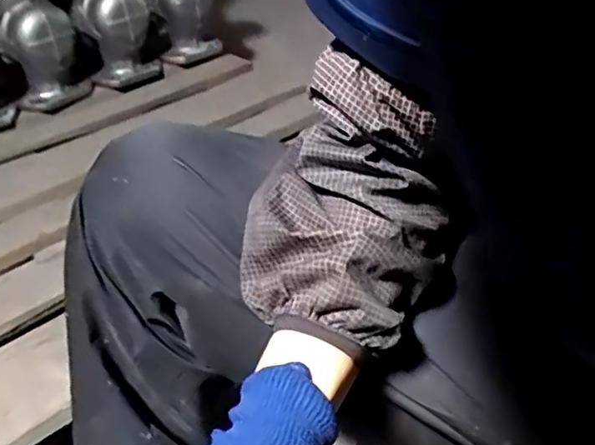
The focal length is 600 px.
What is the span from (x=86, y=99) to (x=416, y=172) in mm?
996

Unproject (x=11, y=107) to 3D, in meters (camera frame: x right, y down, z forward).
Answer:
(-0.517, -0.208, 1.082)

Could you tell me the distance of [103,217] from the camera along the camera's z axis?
38.5 centimetres

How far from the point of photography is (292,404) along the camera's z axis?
0.984 feet

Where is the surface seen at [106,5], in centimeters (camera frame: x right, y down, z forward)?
(-34.6, -39.4, 107.5)

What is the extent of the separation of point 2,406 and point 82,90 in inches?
28.73

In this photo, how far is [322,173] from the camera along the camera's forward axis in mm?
350

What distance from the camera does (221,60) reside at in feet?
4.293

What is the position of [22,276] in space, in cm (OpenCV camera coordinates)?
(-38.7, 7.6, 85.0)

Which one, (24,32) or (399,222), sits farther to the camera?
(24,32)

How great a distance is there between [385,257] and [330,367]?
6.5 centimetres

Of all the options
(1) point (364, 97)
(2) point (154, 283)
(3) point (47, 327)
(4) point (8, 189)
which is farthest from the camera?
(4) point (8, 189)

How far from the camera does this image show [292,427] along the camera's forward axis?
29.5 centimetres

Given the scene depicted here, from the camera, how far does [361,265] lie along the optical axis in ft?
1.049

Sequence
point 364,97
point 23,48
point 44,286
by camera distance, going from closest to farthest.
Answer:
1. point 364,97
2. point 44,286
3. point 23,48

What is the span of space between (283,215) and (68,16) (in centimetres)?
95.8

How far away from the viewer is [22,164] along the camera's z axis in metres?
0.913

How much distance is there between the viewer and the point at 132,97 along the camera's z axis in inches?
48.53

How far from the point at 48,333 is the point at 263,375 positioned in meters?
0.489

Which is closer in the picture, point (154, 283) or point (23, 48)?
point (154, 283)

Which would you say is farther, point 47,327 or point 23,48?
point 23,48

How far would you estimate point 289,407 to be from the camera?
29.9cm

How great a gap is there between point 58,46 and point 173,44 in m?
0.262
